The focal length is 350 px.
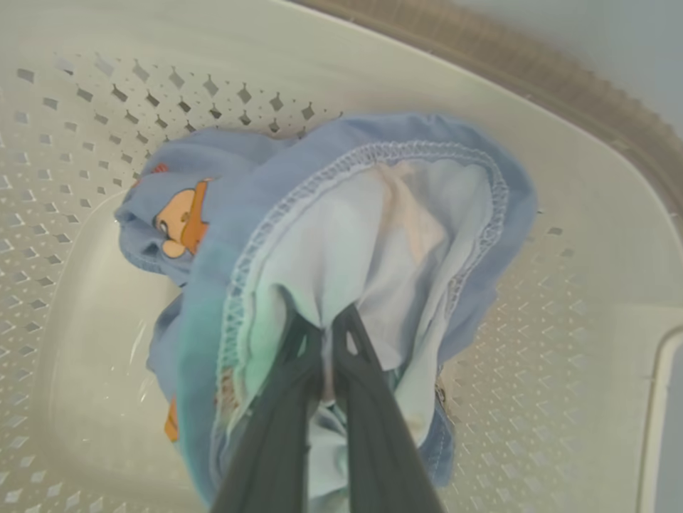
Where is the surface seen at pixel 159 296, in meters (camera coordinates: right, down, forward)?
(-0.099, 0.022, 0.184)

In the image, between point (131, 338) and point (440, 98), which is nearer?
point (440, 98)

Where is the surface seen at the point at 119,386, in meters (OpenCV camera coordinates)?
(-0.116, 0.068, 0.176)

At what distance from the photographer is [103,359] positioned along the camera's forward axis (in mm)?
176

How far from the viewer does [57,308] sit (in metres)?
0.162

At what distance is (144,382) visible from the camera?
178 millimetres

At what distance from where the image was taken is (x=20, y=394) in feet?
0.487

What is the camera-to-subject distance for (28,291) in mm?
146

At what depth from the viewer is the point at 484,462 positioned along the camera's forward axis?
0.174 metres

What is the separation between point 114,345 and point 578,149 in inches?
8.88

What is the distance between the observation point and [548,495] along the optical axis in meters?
0.144

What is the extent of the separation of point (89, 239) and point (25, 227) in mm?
35

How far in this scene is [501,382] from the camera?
0.598 feet

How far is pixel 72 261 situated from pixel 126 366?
6.1 cm

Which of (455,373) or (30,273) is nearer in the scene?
(30,273)

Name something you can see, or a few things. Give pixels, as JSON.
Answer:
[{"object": "clothes", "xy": [378, 227]}]

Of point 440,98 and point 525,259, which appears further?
point 525,259

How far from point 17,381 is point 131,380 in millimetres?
48
